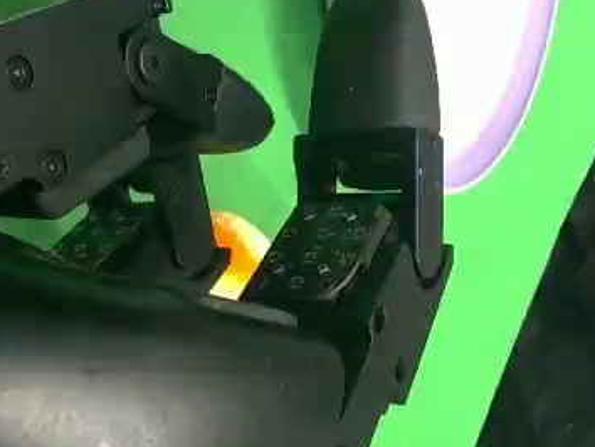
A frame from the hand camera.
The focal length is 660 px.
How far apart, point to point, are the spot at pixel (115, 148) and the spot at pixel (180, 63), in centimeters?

About 2.2 centimeters, straight-line.

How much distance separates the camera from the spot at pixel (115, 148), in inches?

Its depth is about 4.3 inches.

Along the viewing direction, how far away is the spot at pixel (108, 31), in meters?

About 0.105 meters.

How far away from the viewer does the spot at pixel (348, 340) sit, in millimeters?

Roughly 97 millimeters.

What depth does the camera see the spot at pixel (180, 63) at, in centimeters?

Close to 12.1 centimeters.

